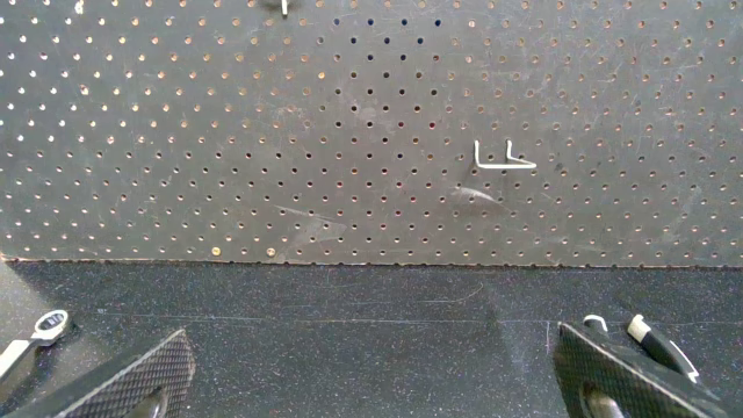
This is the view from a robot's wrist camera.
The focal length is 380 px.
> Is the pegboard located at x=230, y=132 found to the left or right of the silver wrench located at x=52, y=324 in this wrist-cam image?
right
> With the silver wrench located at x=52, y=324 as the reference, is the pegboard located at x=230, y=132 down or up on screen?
up
